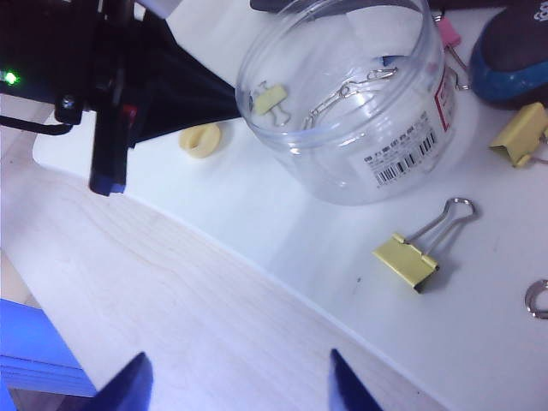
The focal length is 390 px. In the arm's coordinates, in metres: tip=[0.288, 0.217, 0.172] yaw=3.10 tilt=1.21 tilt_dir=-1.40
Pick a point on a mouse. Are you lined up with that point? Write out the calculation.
Mouse: at (516, 53)
Spot straight below the gripper: (370, 409)
Error right in the image: about 0.095 m
Error up in the image: about 0.129 m
Image right, in the arm's axes = (cos(yaw), sin(yaw)) = (cos(3.10), sin(3.10)) = (-0.999, 0.042)
Image up, in the arm's axes = (-sin(yaw), cos(yaw)) = (-0.042, -0.999)
Move = error right * image right + error up * image up = 0.095 * (-0.999, 0.042) + 0.129 * (-0.042, -0.999) = (-0.100, -0.125) m
Goal = tip + move = (0.288, 0.217) + (-0.100, -0.125) = (0.188, 0.092) m
Length of the move = sqrt((-0.100)^2 + (-0.125)^2) = 0.160 m
Lined up (within 0.02 m)? 0.160 >= 0.02, so no
